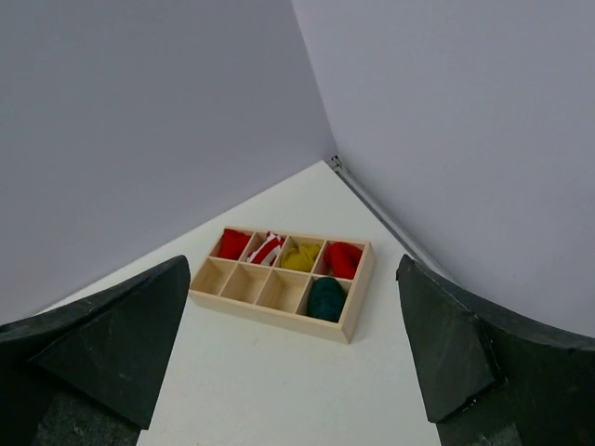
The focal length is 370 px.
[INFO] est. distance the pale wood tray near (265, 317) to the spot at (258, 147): 38 centimeters.
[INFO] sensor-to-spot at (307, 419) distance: 50 centimeters.
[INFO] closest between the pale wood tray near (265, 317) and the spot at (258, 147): The pale wood tray near (265, 317).
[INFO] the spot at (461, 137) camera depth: 40 centimeters.
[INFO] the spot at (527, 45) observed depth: 27 centimeters.
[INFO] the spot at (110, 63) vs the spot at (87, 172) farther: The spot at (87, 172).
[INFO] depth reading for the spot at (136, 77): 63 centimeters.
